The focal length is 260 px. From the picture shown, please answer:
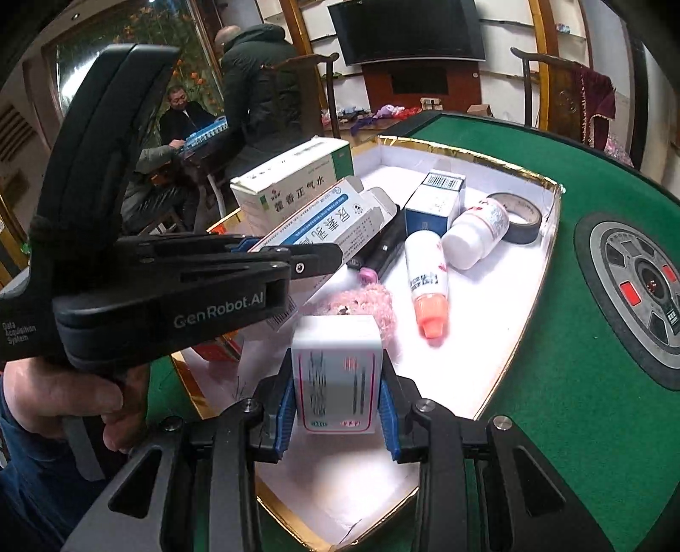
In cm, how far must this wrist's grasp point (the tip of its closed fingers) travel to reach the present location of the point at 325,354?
3.7

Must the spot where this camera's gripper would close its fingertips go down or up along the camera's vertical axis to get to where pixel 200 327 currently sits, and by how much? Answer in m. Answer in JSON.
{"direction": "up", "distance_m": 0.027}

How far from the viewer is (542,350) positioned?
119 mm

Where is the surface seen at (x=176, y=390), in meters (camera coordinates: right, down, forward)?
(-0.117, 0.072, 0.158)

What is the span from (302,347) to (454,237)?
4.92 inches

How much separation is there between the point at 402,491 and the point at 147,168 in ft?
5.156

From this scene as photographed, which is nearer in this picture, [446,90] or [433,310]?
[433,310]

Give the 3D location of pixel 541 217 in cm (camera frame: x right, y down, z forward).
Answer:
(17.3, -6.3, 16.6)

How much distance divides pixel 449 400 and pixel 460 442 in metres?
0.063

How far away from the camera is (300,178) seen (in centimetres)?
17.6

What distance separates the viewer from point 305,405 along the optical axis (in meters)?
0.098

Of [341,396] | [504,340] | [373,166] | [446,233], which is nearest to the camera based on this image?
[341,396]

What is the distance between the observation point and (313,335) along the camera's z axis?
99 millimetres

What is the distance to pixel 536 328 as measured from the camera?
0.422ft

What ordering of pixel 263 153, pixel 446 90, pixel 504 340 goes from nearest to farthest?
pixel 504 340 < pixel 263 153 < pixel 446 90

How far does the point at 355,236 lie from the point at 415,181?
155 mm

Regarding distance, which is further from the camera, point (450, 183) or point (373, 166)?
point (373, 166)

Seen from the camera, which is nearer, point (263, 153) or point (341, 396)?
point (341, 396)

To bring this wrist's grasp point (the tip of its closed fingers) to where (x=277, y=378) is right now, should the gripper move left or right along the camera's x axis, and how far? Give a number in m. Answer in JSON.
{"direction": "left", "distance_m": 0.024}

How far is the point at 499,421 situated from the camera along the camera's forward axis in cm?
6.5

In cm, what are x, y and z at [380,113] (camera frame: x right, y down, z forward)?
(38.3, -155.4, 188.9)

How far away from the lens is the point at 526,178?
19.2 cm

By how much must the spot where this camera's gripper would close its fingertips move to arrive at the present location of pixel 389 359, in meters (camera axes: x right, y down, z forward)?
(0.021, -0.008, -0.023)

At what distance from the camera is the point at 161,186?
4.110ft

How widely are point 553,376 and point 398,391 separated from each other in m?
0.105

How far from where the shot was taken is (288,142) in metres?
0.925

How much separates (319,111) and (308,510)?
1.215m
